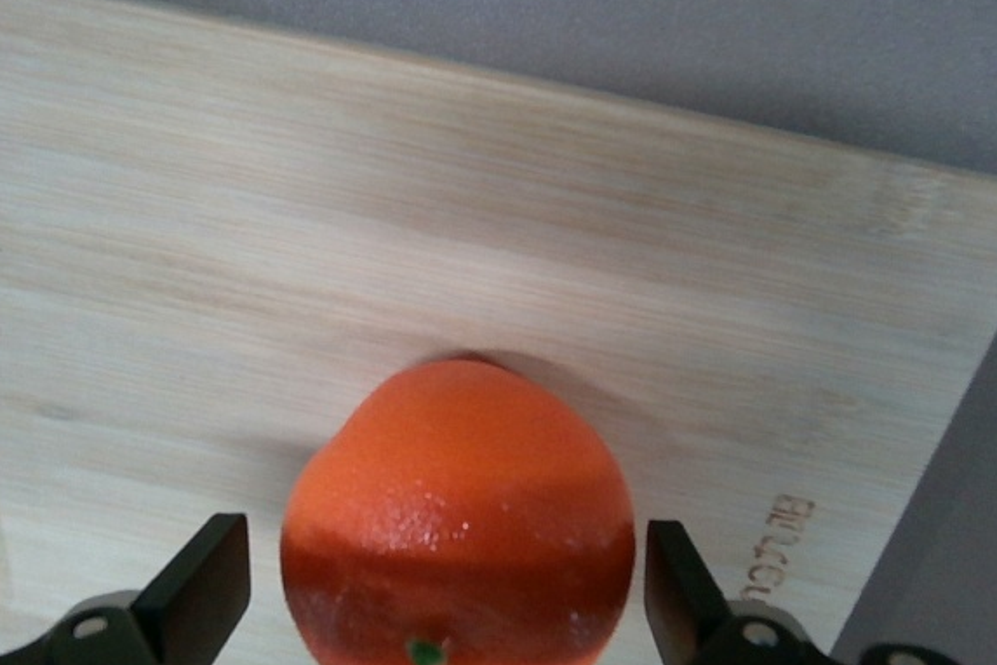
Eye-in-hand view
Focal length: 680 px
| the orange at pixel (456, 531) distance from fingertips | 4.9 cm |
